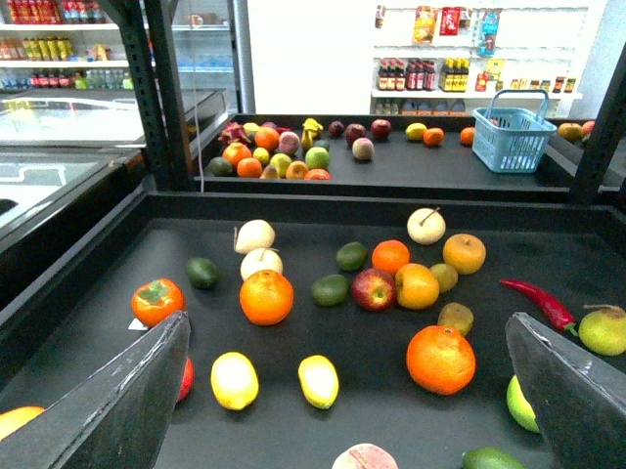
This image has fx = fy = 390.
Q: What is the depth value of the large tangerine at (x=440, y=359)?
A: About 0.553 metres
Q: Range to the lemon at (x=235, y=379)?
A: About 0.549 metres
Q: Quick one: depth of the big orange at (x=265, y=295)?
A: About 0.671 metres
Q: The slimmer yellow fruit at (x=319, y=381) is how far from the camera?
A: About 0.562 metres
